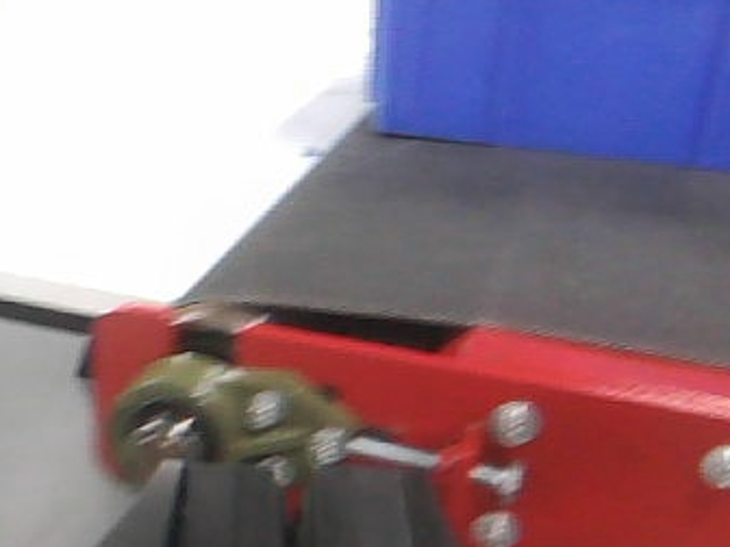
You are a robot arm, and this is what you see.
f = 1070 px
In the comparison between the spot at x=709, y=317 and the spot at x=5, y=170, the closer to the camera is the spot at x=709, y=317.
The spot at x=337, y=474 lies at roughly 4.6in from the camera.
From the spot at x=674, y=196 to the spot at x=611, y=374 it is 10.2in.
Seen from the camera, the spot at x=122, y=352 lies at a depth of 19.7in.
The spot at x=674, y=196 appears at a camera distance of 27.3in.
The distance between the lens and the spot at x=442, y=129 is 30.6in.
The distance from the camera to the spot at x=611, y=374 is 18.3in.
